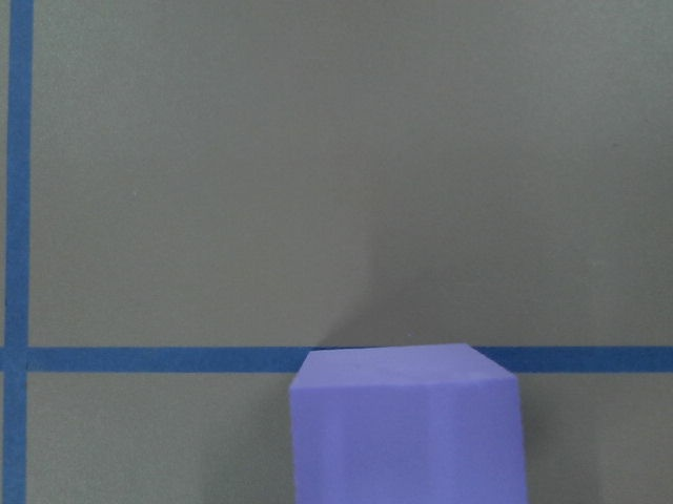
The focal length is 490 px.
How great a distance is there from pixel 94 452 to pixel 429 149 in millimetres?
180

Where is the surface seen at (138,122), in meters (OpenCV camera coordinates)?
(-0.080, -0.053, 0.198)

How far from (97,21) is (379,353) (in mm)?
175

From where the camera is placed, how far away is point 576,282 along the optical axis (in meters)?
0.185

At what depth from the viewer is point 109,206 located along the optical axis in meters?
0.198

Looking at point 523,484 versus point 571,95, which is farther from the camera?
point 571,95

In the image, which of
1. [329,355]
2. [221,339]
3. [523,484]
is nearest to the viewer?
[523,484]

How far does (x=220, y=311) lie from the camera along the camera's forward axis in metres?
0.194

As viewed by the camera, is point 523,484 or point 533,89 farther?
point 533,89

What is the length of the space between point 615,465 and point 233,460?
0.145 meters

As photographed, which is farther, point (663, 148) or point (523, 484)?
point (663, 148)

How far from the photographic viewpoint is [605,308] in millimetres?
184

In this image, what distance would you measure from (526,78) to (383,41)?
5.7cm

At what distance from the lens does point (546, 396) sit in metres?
0.185

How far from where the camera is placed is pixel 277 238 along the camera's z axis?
0.193m

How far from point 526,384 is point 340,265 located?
0.276 feet

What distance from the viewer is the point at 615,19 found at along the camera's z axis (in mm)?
186

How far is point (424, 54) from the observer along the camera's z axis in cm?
19.1

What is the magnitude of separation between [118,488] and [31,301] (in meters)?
0.084

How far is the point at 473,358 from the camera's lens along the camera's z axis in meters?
0.156

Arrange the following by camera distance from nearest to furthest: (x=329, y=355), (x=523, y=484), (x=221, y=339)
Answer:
(x=523, y=484) → (x=329, y=355) → (x=221, y=339)

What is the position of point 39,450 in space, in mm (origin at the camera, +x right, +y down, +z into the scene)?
(-121, 80, 197)

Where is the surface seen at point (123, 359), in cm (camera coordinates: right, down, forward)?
(-8.5, 4.2, 19.6)
